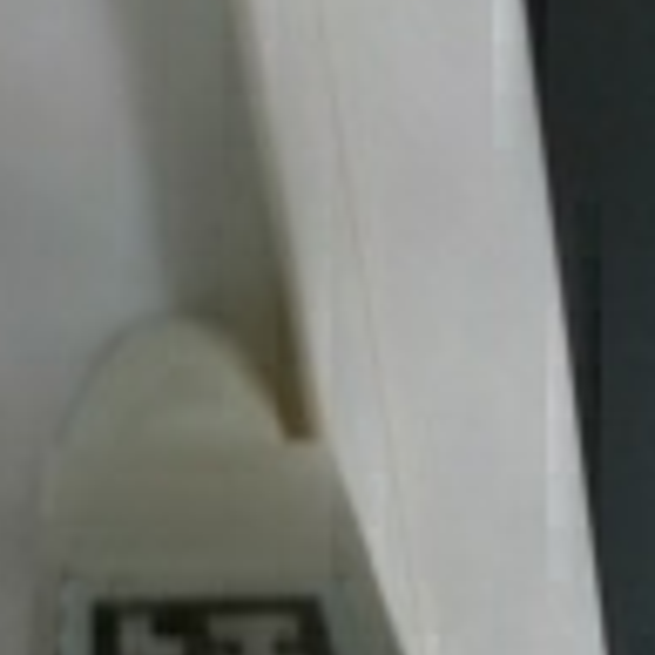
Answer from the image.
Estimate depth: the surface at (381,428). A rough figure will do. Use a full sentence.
From the viewpoint of this photo, the surface at (381,428) is 12 cm away.

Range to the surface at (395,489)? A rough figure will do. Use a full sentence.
The surface at (395,489) appears at a camera distance of 12 cm.

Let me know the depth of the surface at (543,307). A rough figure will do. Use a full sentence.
The picture puts the surface at (543,307) at a depth of 12 cm.

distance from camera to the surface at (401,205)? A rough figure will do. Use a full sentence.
The distance between the lens and the surface at (401,205) is 12 cm.

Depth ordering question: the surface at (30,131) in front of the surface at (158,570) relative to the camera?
nope

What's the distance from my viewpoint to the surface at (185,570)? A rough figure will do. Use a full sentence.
Looking through the camera, the surface at (185,570) is about 10 cm away.

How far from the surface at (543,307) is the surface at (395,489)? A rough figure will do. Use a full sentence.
Measured point to point, the surface at (395,489) and the surface at (543,307) are 2 cm apart.

